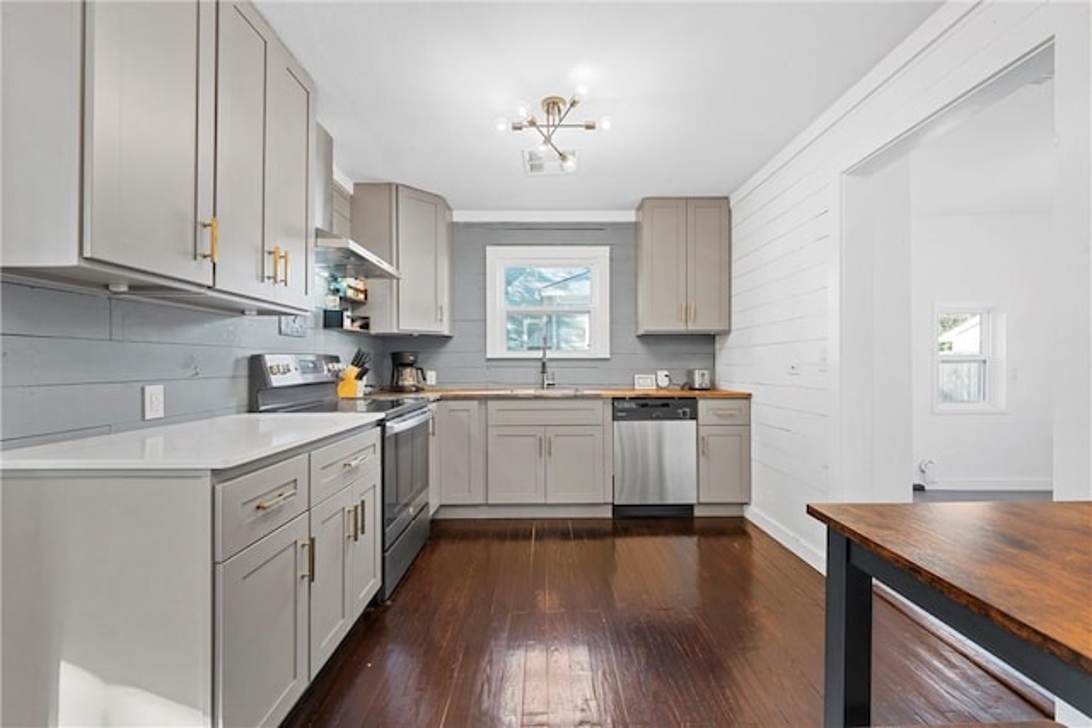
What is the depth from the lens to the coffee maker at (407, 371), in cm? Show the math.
Opposite edges: (407, 351), (407, 391)
Real size across the view ≈ 34.3 cm
Size in pixels = 391 − 351 = 40 px
Focal length ≈ 490 px
Depth = focal length × real size / size in pixels = 490 × 34.3 / 40 = 420.2 cm
